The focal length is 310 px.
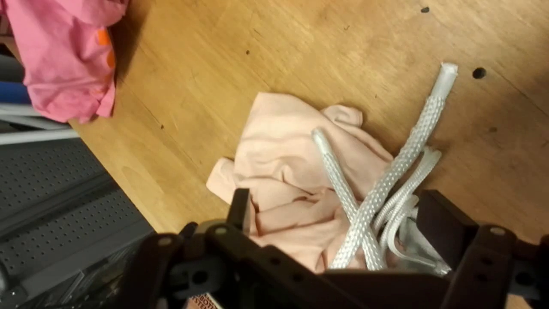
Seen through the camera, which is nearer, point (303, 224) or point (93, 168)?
point (303, 224)

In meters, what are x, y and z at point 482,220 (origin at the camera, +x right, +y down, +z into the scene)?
(0.188, 0.059, 0.286)

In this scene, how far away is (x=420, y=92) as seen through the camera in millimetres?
285

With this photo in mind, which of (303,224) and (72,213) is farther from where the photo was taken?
(72,213)

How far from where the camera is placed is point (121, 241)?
1074 millimetres

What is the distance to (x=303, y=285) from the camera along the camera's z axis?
0.267 feet

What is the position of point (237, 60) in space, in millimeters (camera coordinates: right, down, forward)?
(-44, -111, 364)

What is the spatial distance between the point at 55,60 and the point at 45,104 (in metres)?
0.129

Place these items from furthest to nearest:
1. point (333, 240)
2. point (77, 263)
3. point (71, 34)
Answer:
1. point (77, 263)
2. point (71, 34)
3. point (333, 240)

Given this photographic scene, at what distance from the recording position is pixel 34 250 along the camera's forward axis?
2.900 ft

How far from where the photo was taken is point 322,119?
298 mm

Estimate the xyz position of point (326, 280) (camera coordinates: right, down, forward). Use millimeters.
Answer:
(13, 33, 83)

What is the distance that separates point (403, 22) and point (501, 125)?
12.1 cm

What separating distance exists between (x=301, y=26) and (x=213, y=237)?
0.884 ft

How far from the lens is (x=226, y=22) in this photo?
0.359 m

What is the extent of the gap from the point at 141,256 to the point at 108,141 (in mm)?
467

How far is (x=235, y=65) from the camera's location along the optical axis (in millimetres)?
367

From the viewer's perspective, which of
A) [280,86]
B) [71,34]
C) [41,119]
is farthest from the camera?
[41,119]

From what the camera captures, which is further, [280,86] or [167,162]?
[167,162]

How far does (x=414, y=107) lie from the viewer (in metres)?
0.291

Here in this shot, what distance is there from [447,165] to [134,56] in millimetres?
411

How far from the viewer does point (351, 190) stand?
0.283 m

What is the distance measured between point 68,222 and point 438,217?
1131 millimetres
